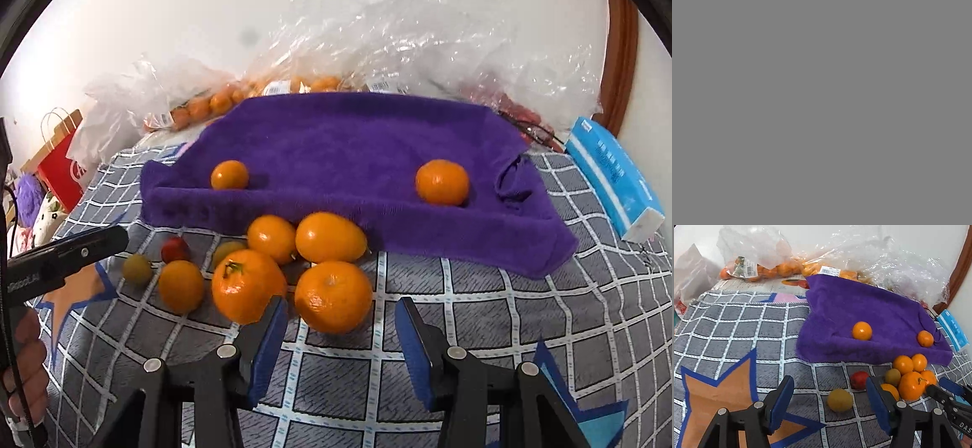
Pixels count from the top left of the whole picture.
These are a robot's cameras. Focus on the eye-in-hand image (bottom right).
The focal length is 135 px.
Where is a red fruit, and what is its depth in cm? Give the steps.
Position in the image: (859, 379)
Endpoints: (859, 370), (859, 390)
Span in the image = 390 - 370 = 20 px
Physical span: about 2.4 cm
Depth = focal length * physical span / span in the image = 135 * 2.4 / 20 = 16.2 cm
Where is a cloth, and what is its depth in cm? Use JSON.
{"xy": [733, 333], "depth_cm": 16.6}
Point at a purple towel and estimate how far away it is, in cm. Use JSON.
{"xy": [865, 305], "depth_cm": 30.1}
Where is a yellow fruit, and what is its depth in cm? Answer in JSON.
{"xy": [840, 400], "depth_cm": 12.7}
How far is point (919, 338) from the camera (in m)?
0.255
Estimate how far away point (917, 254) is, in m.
0.255
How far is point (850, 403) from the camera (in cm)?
12.9
